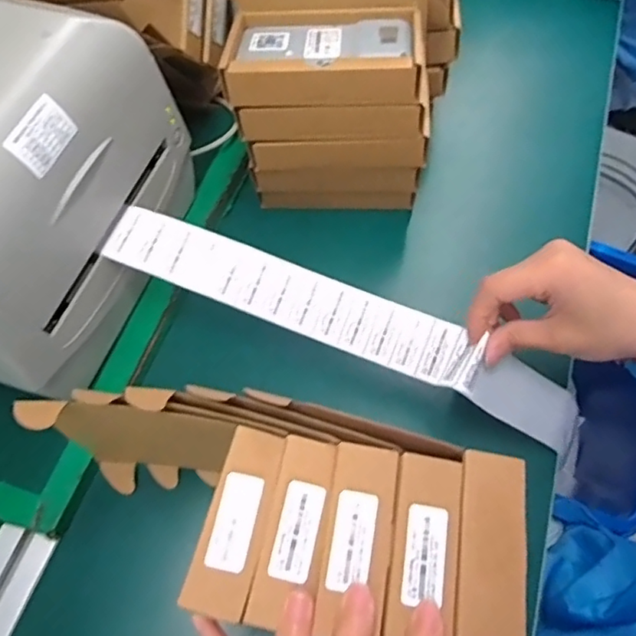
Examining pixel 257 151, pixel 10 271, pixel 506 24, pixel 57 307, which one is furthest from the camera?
pixel 506 24

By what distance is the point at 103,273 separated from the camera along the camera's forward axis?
381 millimetres

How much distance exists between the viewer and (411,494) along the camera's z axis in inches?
9.95

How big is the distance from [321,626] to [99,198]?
0.275 m

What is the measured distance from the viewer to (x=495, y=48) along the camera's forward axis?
662 mm

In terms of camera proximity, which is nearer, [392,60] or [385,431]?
[385,431]

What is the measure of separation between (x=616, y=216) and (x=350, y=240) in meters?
1.089

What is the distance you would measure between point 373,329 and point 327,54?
7.50 inches

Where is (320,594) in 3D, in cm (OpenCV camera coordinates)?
(0.1, 11.2, 23.6)

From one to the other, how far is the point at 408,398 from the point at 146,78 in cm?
29.8

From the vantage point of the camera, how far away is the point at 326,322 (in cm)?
38.3

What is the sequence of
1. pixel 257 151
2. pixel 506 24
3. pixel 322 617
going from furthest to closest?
pixel 506 24 > pixel 257 151 > pixel 322 617

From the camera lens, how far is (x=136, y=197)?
392mm

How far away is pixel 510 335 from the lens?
35.0 cm

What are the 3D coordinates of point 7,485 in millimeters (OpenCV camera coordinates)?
(-203, 109, 377)

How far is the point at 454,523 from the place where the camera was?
0.813 feet

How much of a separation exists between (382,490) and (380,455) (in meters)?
0.015

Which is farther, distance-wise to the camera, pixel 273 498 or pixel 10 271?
pixel 10 271

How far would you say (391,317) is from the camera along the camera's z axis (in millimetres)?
384

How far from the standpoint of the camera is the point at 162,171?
0.411 meters

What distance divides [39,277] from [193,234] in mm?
98

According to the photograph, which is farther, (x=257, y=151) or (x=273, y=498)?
(x=257, y=151)

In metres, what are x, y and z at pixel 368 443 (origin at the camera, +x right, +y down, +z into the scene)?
(0.023, 0.057, 0.263)
